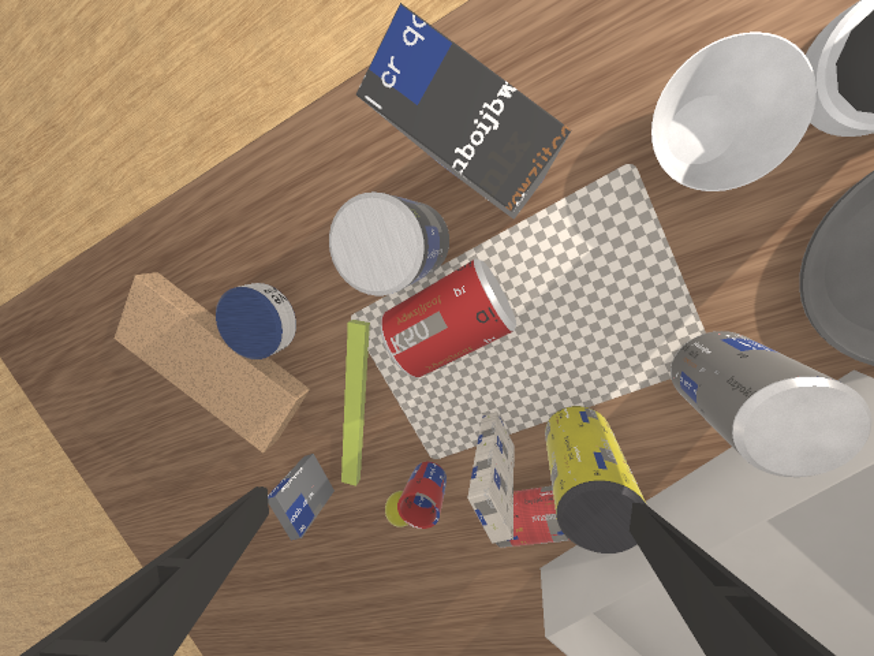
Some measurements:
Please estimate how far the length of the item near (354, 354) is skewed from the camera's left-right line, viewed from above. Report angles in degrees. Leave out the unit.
83
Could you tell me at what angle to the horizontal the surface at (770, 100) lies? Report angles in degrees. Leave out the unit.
58
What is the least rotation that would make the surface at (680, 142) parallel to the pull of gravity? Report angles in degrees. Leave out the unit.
90
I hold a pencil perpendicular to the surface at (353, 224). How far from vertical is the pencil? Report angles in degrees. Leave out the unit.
0
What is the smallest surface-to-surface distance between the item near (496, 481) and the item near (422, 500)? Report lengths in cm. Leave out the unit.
7.3
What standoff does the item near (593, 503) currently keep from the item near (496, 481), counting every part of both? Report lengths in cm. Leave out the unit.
3.6
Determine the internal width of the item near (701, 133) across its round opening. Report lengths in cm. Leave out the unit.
9.6
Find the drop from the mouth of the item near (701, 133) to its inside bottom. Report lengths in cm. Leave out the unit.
3.8
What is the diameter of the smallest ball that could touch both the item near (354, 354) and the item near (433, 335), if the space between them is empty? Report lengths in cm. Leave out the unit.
3.7
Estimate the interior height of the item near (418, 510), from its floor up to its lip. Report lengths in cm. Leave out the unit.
4.9
